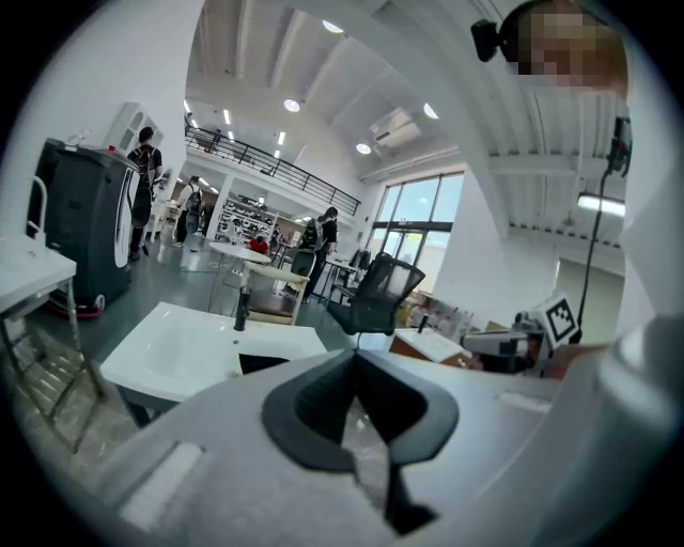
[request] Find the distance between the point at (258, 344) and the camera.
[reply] Roughly 57.5 centimetres.
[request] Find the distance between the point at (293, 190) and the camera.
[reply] Roughly 535.1 centimetres.
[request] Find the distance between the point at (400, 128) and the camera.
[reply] Roughly 374.2 centimetres.
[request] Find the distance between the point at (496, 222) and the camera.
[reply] Roughly 225.5 centimetres.
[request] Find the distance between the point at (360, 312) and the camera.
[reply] Roughly 116.7 centimetres.
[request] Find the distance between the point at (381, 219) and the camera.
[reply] Roughly 626.3 centimetres.
